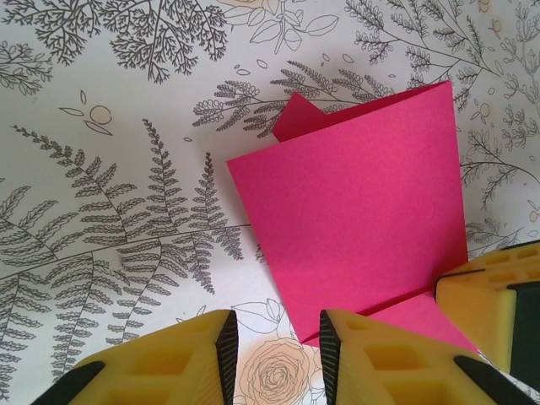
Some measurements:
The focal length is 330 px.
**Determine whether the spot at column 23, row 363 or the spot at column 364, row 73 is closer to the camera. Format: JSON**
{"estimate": "spot at column 23, row 363"}

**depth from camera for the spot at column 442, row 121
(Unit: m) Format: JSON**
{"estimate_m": 0.131}

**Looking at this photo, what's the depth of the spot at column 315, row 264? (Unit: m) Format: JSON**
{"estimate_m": 0.146}

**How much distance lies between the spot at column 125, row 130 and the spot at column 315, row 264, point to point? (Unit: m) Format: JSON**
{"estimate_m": 0.097}

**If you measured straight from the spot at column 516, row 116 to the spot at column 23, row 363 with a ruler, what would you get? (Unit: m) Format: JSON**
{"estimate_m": 0.302}

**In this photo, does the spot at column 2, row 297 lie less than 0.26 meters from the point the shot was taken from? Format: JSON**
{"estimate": true}

